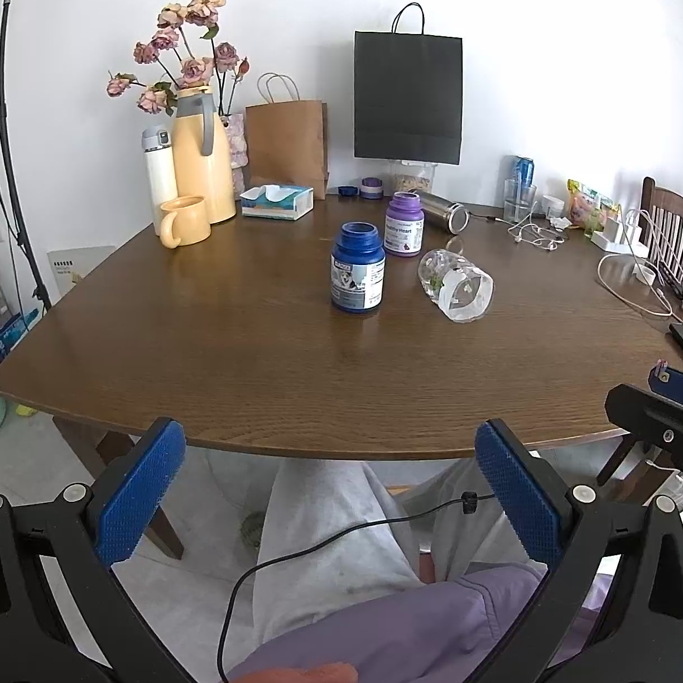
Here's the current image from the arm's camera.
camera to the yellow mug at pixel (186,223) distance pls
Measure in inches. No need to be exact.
23 in
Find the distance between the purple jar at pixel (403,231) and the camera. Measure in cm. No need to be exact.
53 cm
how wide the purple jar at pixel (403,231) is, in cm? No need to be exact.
6 cm
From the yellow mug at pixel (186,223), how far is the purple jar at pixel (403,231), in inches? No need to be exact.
15 in
